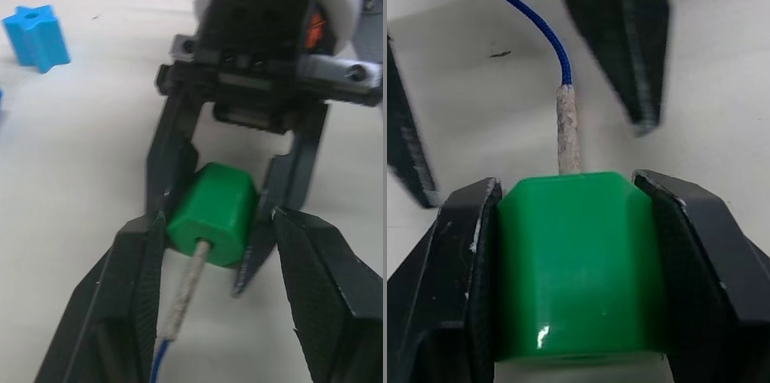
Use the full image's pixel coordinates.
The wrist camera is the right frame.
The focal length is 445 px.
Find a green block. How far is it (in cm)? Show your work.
Pixel: (577, 267)
Edges: (579, 176), (582, 358)
Apparent span = sqrt((582 - 579)**2 + (358 - 176)**2) = 182 px
True span ~ 3.0 cm
Depth = focal length * true span / apparent span = 445 * 3.0 / 182 = 7.3 cm
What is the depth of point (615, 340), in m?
0.066
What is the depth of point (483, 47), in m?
0.122
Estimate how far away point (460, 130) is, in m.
0.111
